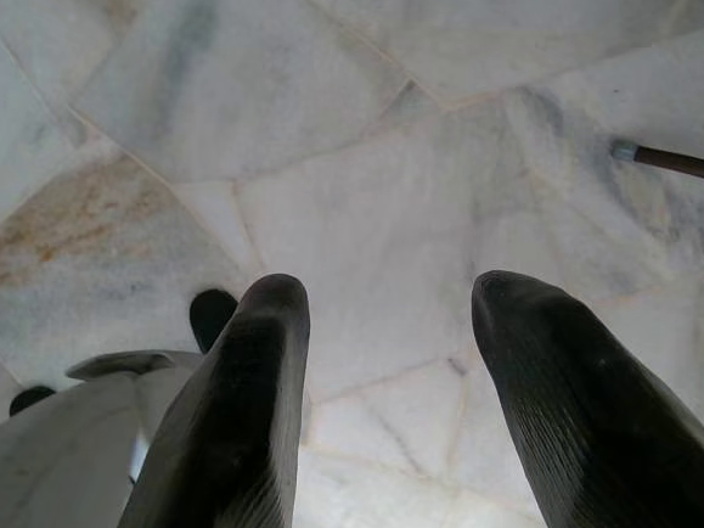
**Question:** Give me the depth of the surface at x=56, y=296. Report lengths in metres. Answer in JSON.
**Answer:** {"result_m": 0.66}

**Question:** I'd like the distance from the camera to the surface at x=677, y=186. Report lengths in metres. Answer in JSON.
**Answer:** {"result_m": 0.71}

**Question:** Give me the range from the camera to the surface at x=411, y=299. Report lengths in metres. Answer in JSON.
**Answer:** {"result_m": 0.69}

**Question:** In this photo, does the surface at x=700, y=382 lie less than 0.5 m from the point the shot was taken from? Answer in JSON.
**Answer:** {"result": false}

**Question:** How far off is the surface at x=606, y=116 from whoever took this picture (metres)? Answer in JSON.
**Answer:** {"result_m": 0.71}

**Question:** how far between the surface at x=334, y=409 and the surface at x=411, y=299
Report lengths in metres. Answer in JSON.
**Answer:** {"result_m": 0.19}

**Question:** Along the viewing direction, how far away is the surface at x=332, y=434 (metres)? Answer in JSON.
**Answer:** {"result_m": 0.68}

